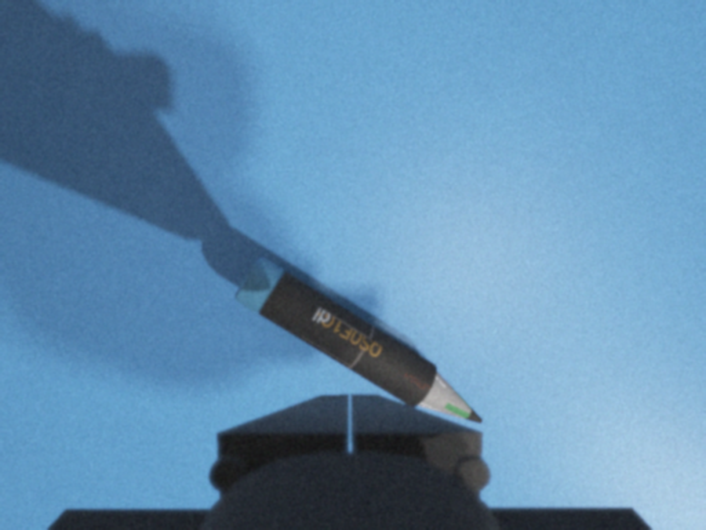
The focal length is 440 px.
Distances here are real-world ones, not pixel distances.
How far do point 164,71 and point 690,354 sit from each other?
21.8 centimetres

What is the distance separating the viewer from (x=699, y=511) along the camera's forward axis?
0.590ft

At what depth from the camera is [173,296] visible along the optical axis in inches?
6.39

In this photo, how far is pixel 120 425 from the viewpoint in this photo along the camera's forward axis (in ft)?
0.555

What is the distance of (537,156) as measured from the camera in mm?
158

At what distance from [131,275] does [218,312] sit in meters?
0.034

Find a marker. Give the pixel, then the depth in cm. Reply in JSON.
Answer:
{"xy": [349, 340], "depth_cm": 14.8}

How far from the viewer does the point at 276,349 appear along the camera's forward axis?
16.6 centimetres

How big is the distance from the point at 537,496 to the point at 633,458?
0.041 meters

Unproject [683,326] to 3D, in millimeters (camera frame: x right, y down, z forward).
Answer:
(125, 23, 168)

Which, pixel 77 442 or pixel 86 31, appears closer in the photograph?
pixel 86 31

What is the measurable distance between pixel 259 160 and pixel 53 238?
3.12 inches

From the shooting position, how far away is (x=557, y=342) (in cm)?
16.8

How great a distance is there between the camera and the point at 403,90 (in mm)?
153

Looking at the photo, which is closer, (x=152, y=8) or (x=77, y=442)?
(x=152, y=8)

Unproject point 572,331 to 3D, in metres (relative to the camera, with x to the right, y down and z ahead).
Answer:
(0.083, 0.025, 0.167)

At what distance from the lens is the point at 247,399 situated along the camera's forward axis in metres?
0.169
